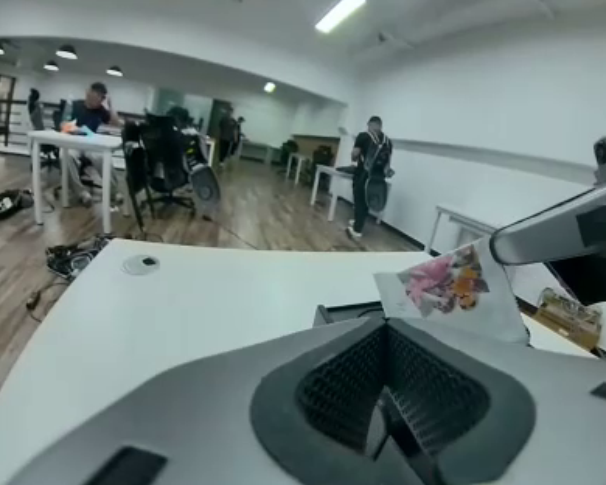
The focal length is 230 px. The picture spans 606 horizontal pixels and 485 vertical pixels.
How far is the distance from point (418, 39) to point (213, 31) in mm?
3303

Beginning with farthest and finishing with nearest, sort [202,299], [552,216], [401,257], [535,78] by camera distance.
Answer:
[535,78] > [401,257] > [202,299] > [552,216]

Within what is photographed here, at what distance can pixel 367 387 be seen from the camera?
0.092m

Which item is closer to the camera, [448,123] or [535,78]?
[535,78]

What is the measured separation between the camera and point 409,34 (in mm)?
2393

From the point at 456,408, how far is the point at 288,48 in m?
4.838

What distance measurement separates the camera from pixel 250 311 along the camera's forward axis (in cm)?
35.3

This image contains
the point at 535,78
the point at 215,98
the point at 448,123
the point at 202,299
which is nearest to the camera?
the point at 202,299

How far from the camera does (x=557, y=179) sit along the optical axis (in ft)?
3.910

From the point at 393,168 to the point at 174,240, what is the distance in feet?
9.849

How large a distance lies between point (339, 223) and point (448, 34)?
317.7cm

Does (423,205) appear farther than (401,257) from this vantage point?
Yes

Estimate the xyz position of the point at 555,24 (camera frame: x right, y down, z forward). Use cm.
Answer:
(223.9, -210.2, 76.0)

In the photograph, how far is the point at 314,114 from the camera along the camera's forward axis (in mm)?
5160

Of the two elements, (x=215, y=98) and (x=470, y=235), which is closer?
(x=470, y=235)

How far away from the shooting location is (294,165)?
18.652ft

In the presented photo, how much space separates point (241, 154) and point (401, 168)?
12.307 ft

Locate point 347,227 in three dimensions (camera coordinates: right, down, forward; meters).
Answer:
(0.611, -0.202, 3.292)

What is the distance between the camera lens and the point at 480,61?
5.469 feet

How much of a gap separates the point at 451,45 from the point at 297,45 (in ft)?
8.842

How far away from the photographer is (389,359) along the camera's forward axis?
101 millimetres

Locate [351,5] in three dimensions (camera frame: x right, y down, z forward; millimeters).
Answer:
(340, -2710, 1890)

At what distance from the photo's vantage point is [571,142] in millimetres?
990
